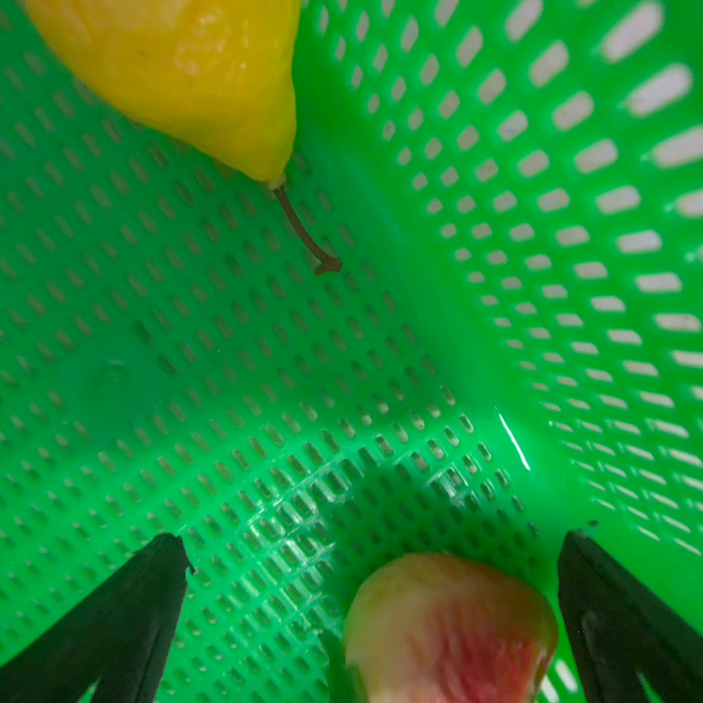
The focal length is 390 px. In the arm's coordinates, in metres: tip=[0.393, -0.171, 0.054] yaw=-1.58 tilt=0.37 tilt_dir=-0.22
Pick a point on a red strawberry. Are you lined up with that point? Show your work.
Red strawberry: pixel (450, 626)
Going straight down, the gripper lands at: (353, 483)
Offset right in the image ~ 0.024 m
Offset up in the image ~ -0.026 m
Image right, in the arm's axes = (cos(yaw), sin(yaw)) = (cos(-1.58), sin(-1.58)) = (-0.009, -1.000)
Image up, in the arm's axes = (-sin(yaw), cos(yaw)) = (1.000, -0.009)
Move = offset right * image right + offset up * image up = 0.024 * (-0.009, -1.000) + (-0.026) * (1.000, -0.009) = (-0.026, -0.024) m
Goal = tip + move = (0.393, -0.171) + (-0.026, -0.024) = (0.367, -0.195) m
Length of the move = sqrt((-0.026)**2 + (-0.024)**2) = 0.035 m
Lined up (within 0.02 m)? 0.035 >= 0.02, so no
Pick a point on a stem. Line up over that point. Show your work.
Stem: pixel (296, 221)
Going straight down, the gripper lands at: (353, 483)
Offset right in the image ~ -0.017 m
Offset up in the image ~ 0.080 m
Image right, in the arm's axes = (cos(yaw), sin(yaw)) = (cos(-1.58), sin(-1.58)) = (-0.009, -1.000)
Image up, in the arm's axes = (-sin(yaw), cos(yaw)) = (1.000, -0.009)
Move = offset right * image right + offset up * image up = -0.017 * (-0.009, -1.000) + 0.080 * (1.000, -0.009) = (0.080, 0.016) m
Goal = tip + move = (0.393, -0.171) + (0.080, 0.016) = (0.473, -0.155) m
Length of the move = sqrt(0.080**2 + 0.016**2) = 0.082 m
Lined up already (within 0.02 m)? 0.082 >= 0.02, so no
